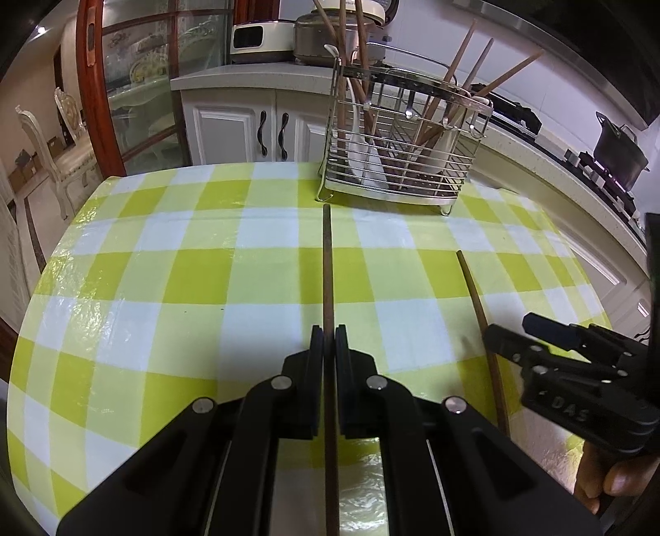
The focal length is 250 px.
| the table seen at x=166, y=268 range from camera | 19 cm |
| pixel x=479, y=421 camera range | 6 cm |
